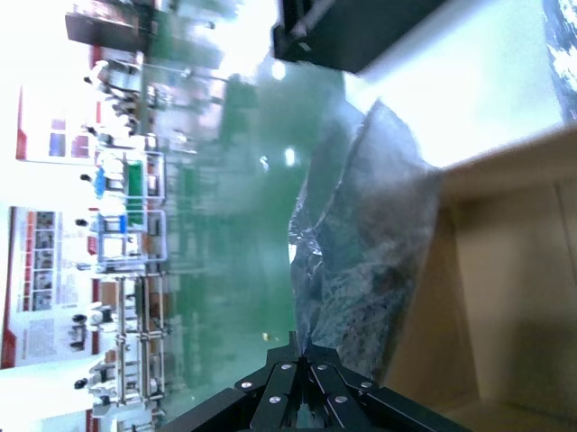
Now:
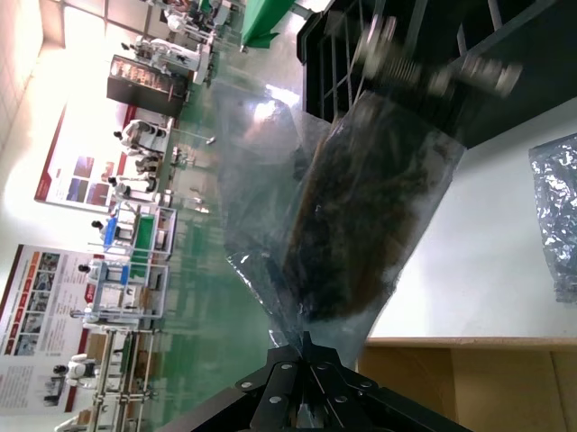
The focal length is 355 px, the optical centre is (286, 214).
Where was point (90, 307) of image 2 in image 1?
[95, 258]
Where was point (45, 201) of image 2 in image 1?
[27, 159]
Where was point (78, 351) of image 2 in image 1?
[93, 300]
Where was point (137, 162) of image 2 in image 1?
[114, 106]
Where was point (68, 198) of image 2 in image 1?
[51, 154]
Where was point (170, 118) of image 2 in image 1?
[140, 53]
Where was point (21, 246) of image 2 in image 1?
[13, 208]
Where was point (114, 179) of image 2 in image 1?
[92, 129]
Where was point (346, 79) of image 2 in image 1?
out of view
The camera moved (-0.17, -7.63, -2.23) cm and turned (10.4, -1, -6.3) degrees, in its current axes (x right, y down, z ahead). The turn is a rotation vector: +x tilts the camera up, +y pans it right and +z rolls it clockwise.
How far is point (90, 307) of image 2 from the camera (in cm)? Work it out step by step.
Same point in image 1: (95, 258)
Lens distortion: small
Corrected for the turn = (95, 258) rotated by (-10.4, 1, 6.3) degrees = (89, 303)
Shift in y = 303 - 307 = -4 px, too small to triangulate
Estimated depth ≈ 593.0 cm
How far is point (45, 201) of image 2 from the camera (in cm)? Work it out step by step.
Same point in image 1: (27, 159)
Lens distortion: small
Corrected for the turn = (27, 159) rotated by (-10.4, 1, 6.3) degrees = (45, 197)
Shift in y = 197 - 201 = -4 px, too small to triangulate
Estimated depth ≈ 661.6 cm
